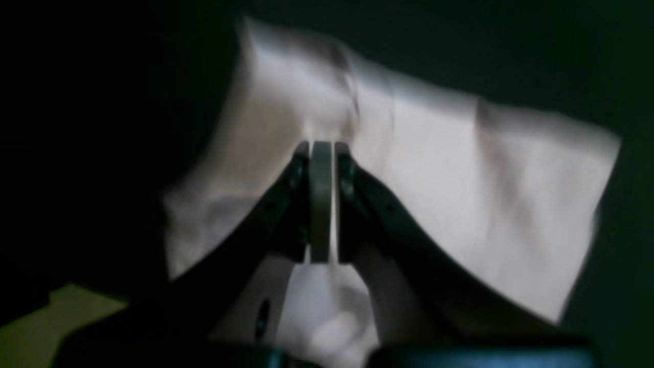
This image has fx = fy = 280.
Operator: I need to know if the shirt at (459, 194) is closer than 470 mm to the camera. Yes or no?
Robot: yes
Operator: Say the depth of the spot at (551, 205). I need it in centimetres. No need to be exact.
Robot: 20 cm
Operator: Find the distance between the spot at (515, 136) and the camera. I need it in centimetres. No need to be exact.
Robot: 20 cm
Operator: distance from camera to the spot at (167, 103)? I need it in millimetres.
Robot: 186 mm
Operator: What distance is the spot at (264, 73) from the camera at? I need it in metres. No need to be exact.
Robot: 0.19 m
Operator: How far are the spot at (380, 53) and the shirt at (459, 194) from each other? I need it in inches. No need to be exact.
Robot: 4 in
